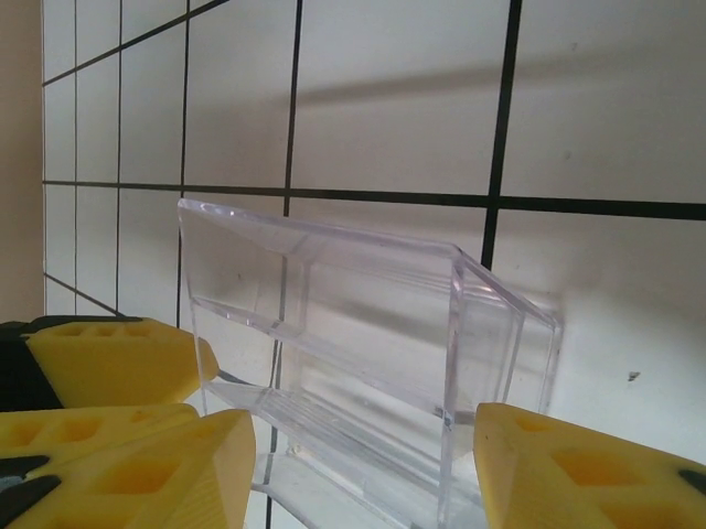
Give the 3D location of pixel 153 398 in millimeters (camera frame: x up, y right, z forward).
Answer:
(-48, -74, 162)

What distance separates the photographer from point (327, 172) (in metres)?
0.18

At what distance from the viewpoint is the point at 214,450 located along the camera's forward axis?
7.2 centimetres

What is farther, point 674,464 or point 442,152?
point 442,152

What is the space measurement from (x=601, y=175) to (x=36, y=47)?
58.7 centimetres

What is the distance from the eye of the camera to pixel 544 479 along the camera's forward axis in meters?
0.06

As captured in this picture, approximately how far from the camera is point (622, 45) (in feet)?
0.36

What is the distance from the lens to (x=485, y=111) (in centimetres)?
13.6

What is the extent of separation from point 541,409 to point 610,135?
7.9 centimetres

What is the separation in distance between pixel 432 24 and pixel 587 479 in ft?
0.46

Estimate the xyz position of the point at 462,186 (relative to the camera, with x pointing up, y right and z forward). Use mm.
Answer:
(27, 36, 142)

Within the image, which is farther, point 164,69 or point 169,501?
point 164,69

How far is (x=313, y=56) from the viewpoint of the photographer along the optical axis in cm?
18.6

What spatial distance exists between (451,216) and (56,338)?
0.14m

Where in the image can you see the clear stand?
[353, 298]

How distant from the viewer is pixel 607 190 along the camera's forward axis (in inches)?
4.51

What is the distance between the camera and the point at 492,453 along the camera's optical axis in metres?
0.08

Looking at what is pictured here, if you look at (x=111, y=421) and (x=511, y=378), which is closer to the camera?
(x=111, y=421)
